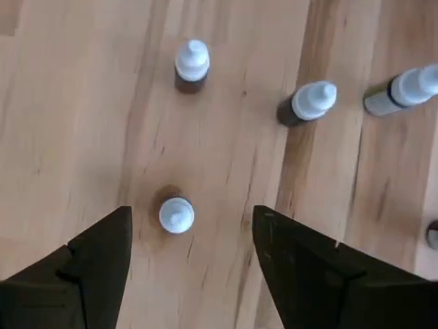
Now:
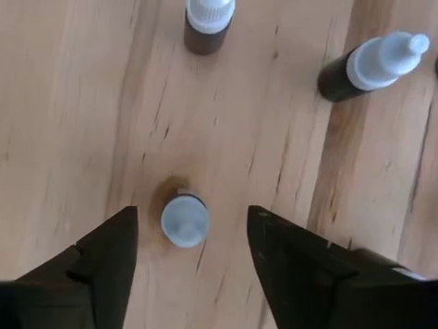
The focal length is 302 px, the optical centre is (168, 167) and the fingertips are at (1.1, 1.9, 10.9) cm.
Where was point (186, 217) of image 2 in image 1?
[177, 213]
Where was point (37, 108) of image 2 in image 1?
[63, 134]
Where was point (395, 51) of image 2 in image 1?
[317, 95]
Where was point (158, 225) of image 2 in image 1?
[157, 222]
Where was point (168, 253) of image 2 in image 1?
[164, 246]
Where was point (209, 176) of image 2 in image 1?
[196, 186]
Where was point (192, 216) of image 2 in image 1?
[182, 215]
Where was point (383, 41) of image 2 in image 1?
[310, 87]
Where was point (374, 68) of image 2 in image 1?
[308, 105]
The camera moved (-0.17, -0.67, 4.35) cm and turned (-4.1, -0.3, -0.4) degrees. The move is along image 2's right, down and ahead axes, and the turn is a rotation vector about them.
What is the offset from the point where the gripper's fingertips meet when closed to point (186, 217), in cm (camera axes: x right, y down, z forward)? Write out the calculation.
Match in image 1: (177, 213)
Lens distortion: small
Corrected for the turn = (177, 213) rotated by (4.1, 0.3, 0.4) degrees = (178, 191)
Parallax in y = 191 - 217 = -26 px
Pixels from centre = 191 - 167 = 24 px
Depth = (focal length * move down - pixels from centre * move ahead) / parallax = (302 * (-0.67) - 24 * 4.35) / (-26) = (-202.34 - 104.4) / (-26) = -306.74 / (-26) = 11.8 cm
Right of the camera = (x - centre x) * depth / focal length = (186 - 168) * 11.8 / 302 = 0.7 cm
Down from the camera = (y - centre y) * depth / focal length = (217 - 167) * 11.8 / 302 = 2.0 cm
From the fingertips = (right, down, depth) - fingertips = (0.7, 2.0, 11.8) - (1.1, 1.9, 10.9) = (-0.4, 0.1, 0.9) cm
Between the fingers? maybe
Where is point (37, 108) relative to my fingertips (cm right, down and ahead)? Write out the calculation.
Match in image 1: (63, 134)
Lens distortion: small
Corrected for the turn = (63, 134) rotated by (4.1, 0.3, 0.4) degrees = (64, 111)
Parallax in x = 64 - 37 = 27 px
Pixels from centre = 64 - 168 = -104 px
Depth = (focal length * move right - pixels from centre * move ahead) / parallax = (302 * (-0.17) - (-104) * 4.35) / 27 = (-51.34 - (-452.4)) / 27 = 401.06 / 27 = 14.9 cm
Right of the camera = (x - centre x) * depth / focal length = (37 - 168) * 14.9 / 302 = -6.5 cm
Down from the camera = (y - centre y) * depth / focal length = (108 - 167) * 14.9 / 302 = -2.9 cm
From the fingertips = (right, down, depth) - fingertips = (-6.5, -2.9, 14.9) - (1.1, 1.9, 10.9) = (-7.6, -4.8, 4.0) cm
Between the fingers? no
